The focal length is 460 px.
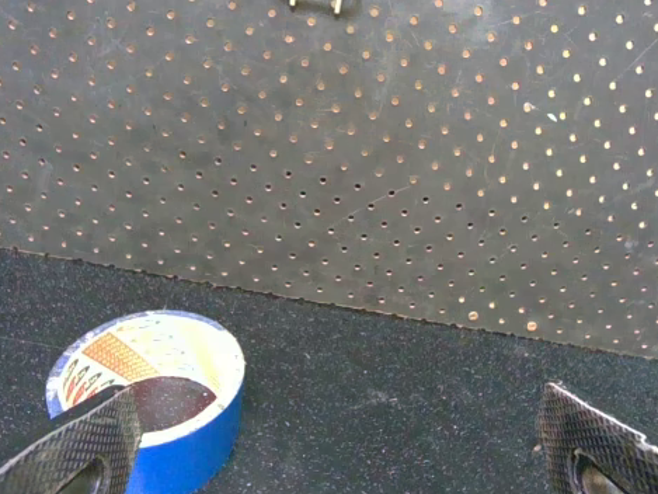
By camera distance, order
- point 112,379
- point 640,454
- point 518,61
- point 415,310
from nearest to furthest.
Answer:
point 640,454 → point 112,379 → point 518,61 → point 415,310

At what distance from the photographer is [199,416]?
20.3cm

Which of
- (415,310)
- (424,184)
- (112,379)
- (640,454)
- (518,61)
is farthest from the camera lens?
(415,310)

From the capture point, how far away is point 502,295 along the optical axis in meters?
0.367

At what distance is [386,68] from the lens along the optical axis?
0.306 meters

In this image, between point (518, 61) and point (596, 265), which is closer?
point (518, 61)

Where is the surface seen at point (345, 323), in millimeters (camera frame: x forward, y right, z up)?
(355, 13, -59)

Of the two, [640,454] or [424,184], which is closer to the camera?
[640,454]

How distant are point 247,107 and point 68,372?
0.202 metres

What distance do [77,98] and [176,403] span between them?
0.738ft

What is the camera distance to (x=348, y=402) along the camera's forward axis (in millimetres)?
286

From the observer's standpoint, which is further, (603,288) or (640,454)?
(603,288)

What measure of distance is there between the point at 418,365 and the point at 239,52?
24.8 centimetres

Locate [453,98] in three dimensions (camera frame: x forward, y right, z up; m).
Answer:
(0.311, 0.085, 0.101)

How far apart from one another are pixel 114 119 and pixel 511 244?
308mm

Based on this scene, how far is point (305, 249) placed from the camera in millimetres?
368

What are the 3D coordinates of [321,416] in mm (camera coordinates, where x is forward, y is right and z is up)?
(274, -4, -101)

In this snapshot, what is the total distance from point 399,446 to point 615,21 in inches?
11.56

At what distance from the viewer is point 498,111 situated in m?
0.311

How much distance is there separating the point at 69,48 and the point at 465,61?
0.266m

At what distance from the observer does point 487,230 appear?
0.347 metres

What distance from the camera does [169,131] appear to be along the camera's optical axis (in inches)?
13.20

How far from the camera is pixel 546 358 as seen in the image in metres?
0.353
